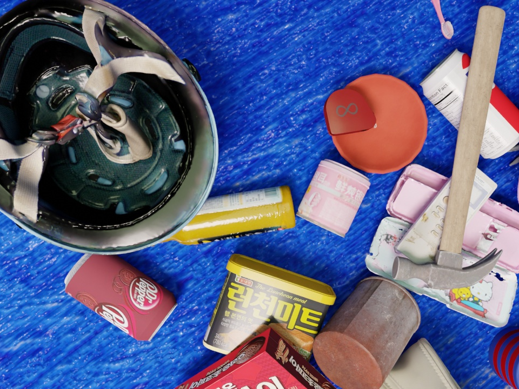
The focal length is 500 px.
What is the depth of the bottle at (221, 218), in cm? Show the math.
Edge pixels: (163, 241), (295, 218)
Actual size ≈ 15.8 cm
Size in the image = sqrt((295 - 163)^2 + (241 - 218)^2) = 134 px
Depth = focal length * actual size / size in the image = 500 * 15.8 / 134 = 59.0 cm
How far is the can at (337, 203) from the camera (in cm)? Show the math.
Edge pixels: (348, 167), (319, 226)
Actual size ≈ 8.0 cm
Size in the image = sqrt((348 - 319)^2 + (226 - 167)^2) = 66 px
Depth = focal length * actual size / size in the image = 500 * 8.0 / 66 = 60.6 cm
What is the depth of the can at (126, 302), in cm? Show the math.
Edge pixels: (74, 264), (162, 324)
Actual size ≈ 12.2 cm
Size in the image = sqrt((162 - 74)^2 + (324 - 264)^2) = 107 px
Depth = focal length * actual size / size in the image = 500 * 12.2 / 107 = 57.0 cm
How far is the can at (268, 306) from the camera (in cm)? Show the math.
Edge pixels: (218, 299), (317, 333)
Actual size ≈ 12.4 cm
Size in the image = sqrt((317 - 218)^2 + (333 - 299)^2) = 105 px
Depth = focal length * actual size / size in the image = 500 * 12.4 / 105 = 59.0 cm
